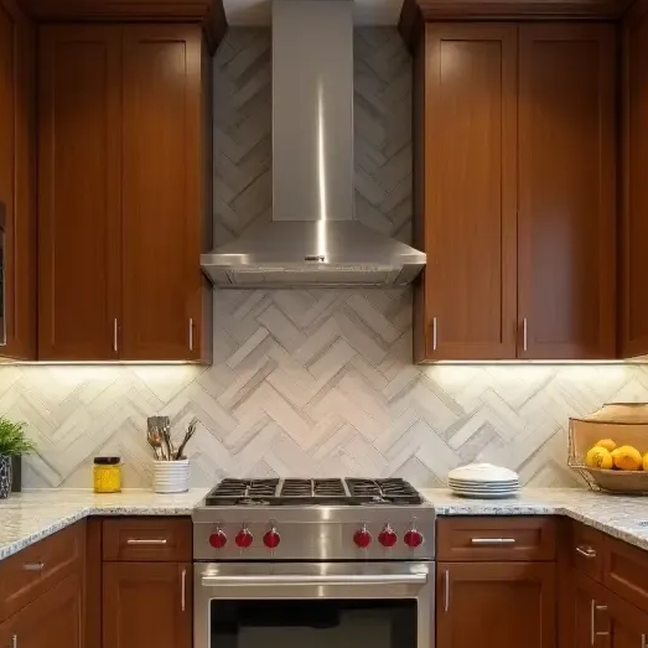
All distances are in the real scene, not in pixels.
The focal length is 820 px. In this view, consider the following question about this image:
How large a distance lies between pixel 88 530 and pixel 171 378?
85 centimetres

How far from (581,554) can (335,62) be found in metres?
2.02

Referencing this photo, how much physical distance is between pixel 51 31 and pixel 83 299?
0.99 metres

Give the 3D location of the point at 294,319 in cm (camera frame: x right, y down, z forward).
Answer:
(-12, -1, 343)

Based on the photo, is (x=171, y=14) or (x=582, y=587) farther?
(x=171, y=14)

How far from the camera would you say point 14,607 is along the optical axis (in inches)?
78.1

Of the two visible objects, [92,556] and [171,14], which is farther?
[171,14]

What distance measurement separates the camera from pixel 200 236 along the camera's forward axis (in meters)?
3.10

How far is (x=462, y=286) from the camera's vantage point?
310 cm

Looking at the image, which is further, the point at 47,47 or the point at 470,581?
the point at 47,47

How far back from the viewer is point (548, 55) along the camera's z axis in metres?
3.22

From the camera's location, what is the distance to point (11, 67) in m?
2.96

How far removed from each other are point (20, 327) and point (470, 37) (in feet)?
6.42

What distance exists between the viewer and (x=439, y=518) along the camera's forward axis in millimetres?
2691

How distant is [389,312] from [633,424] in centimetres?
106

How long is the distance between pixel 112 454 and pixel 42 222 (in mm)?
938

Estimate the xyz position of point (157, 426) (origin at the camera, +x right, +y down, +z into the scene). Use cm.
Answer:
(-65, 40, 316)

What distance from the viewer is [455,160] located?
316 centimetres

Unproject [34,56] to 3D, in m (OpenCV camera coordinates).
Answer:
(-1.07, -0.98, 3.18)

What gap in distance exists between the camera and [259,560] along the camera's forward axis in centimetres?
262

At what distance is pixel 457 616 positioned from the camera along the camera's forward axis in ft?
8.71
